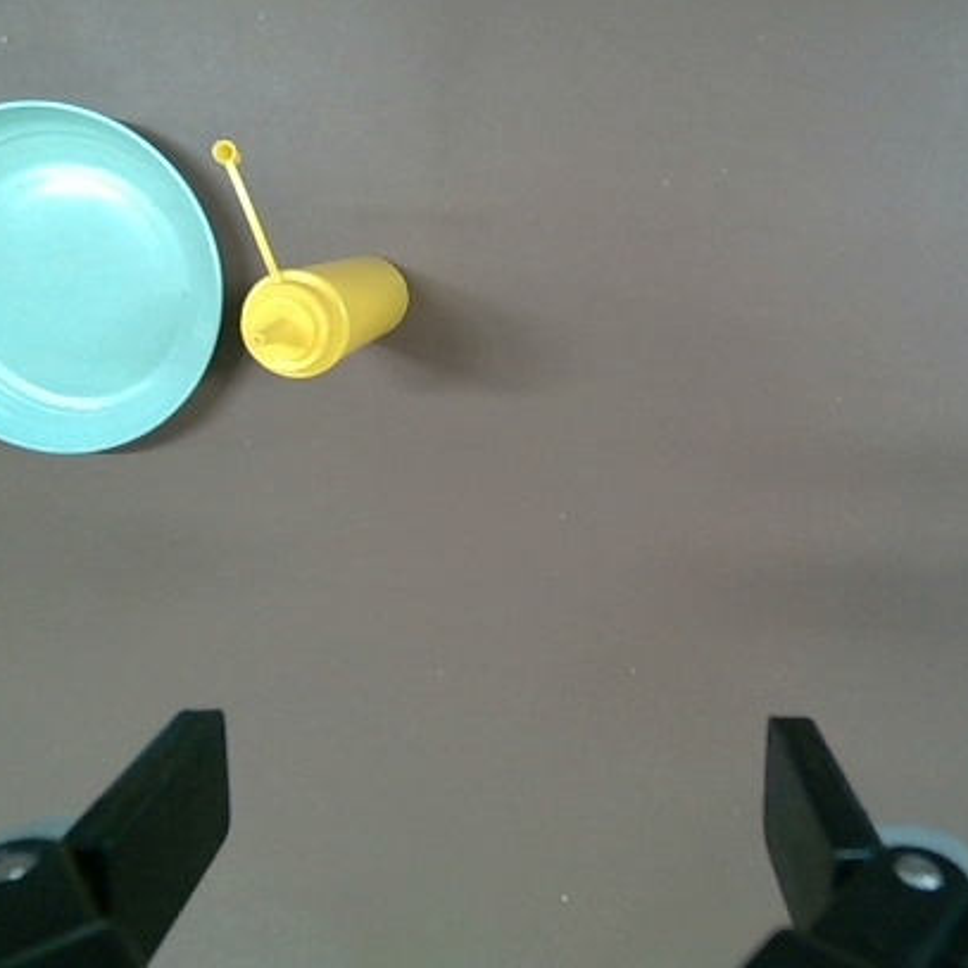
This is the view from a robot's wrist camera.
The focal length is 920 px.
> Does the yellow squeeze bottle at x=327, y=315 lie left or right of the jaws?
Left.
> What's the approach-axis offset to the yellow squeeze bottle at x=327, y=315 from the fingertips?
Approx. 244 millimeters.
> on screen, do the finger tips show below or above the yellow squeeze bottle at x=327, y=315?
Below.
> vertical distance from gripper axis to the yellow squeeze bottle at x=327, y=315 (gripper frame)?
69 millimeters up.
